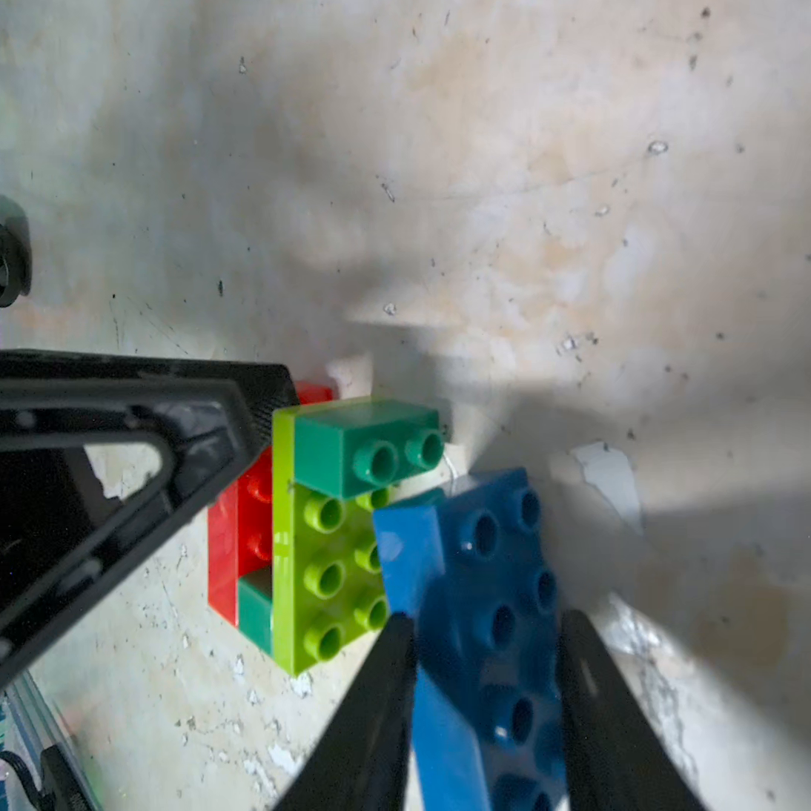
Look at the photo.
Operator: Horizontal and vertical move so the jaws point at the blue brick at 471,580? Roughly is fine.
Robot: 1 millimeter to the left, 11 millimeters up
